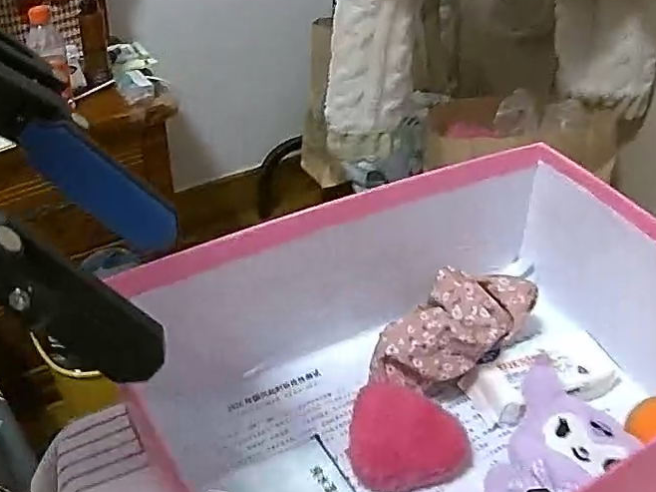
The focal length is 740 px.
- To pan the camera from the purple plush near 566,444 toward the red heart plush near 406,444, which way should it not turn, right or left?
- right
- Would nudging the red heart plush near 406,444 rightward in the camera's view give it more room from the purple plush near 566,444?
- no
